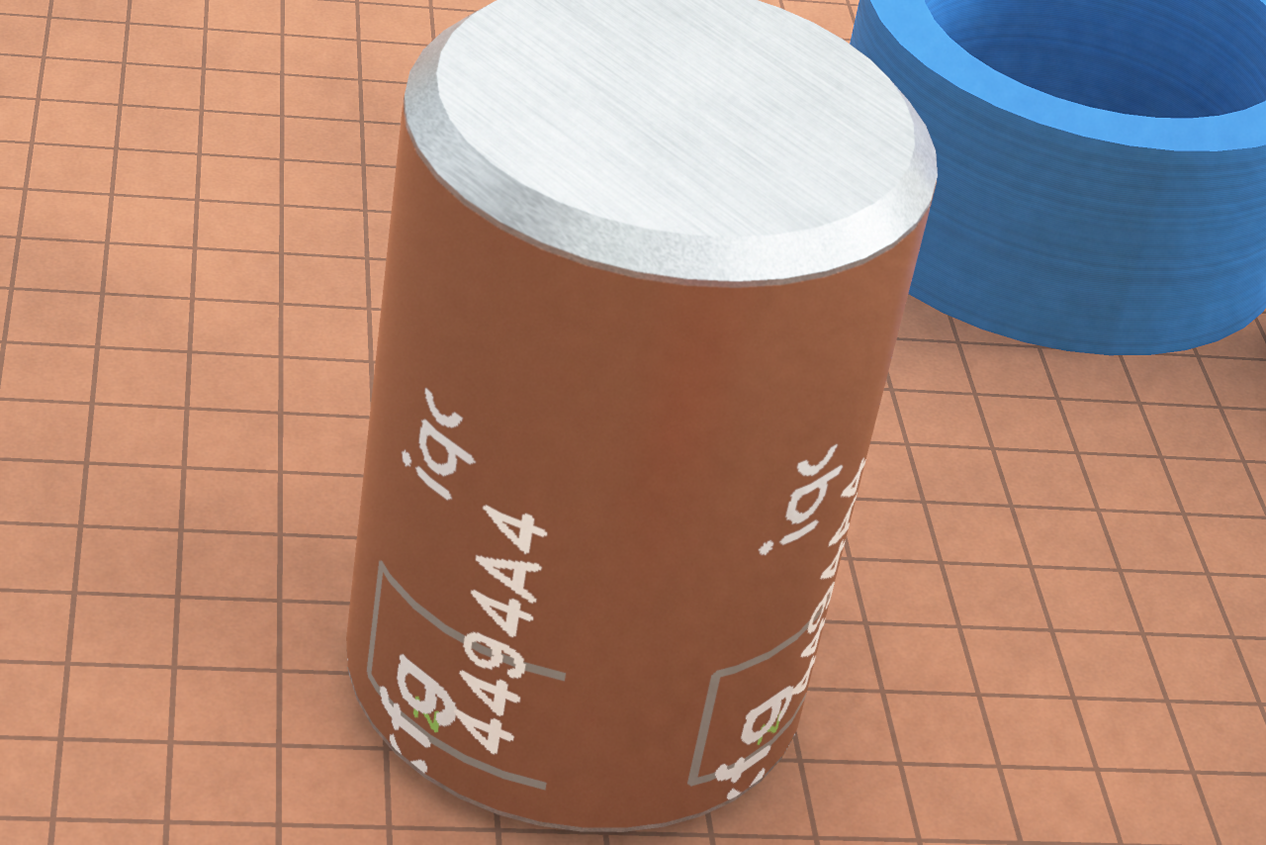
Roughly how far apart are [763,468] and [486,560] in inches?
1.65

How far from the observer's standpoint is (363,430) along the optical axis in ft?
1.548

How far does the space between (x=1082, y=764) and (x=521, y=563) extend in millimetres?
114

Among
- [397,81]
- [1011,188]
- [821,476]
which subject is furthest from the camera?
[397,81]

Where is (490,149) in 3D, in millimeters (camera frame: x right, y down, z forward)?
(-19, -35, 345)

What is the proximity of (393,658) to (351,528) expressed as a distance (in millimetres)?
58

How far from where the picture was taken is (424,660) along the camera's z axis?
39.0 centimetres

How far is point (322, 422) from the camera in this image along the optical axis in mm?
472

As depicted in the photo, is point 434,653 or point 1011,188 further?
point 1011,188

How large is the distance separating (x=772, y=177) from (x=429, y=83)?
4.8 centimetres

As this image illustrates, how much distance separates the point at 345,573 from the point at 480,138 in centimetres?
11.6

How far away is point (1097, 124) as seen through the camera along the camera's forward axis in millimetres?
498

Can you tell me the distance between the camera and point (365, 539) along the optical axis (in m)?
0.398

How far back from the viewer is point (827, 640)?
446mm

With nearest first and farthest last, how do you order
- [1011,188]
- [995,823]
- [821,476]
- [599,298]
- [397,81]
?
[599,298] < [821,476] < [995,823] < [1011,188] < [397,81]

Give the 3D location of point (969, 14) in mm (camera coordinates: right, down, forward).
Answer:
(72, -87, 569)

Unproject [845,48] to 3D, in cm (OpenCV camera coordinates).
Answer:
(3.0, -5.3, 38.0)

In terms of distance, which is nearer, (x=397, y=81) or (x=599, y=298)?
(x=599, y=298)

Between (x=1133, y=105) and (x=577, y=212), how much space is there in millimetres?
275

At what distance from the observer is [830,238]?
343 mm

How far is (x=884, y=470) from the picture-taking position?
48.5cm

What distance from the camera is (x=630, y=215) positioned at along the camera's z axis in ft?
1.109
